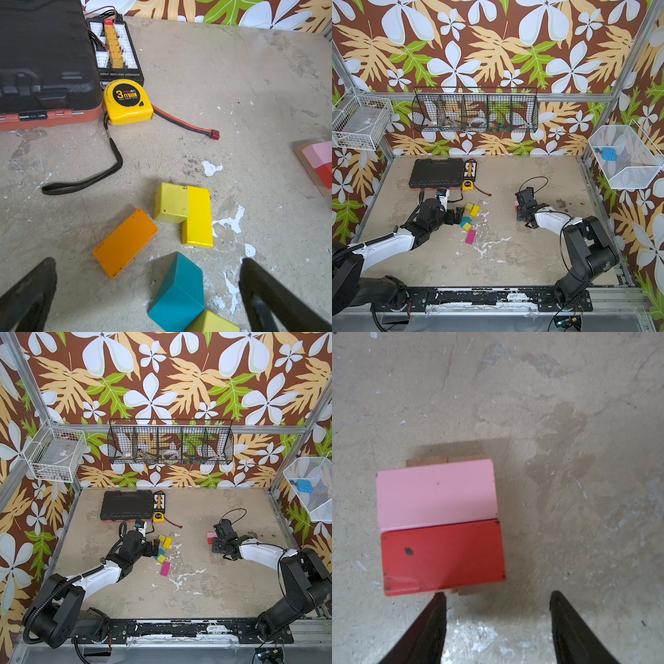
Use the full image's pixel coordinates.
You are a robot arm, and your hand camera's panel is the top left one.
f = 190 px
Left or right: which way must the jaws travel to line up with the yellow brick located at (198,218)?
right
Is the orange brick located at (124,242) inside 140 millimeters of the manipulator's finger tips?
Yes.
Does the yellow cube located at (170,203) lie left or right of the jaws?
right
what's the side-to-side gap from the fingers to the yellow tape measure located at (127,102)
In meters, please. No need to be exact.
left: 0.02
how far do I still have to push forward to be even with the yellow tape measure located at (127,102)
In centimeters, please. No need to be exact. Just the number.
18
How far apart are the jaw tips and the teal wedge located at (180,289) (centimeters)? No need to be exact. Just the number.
8
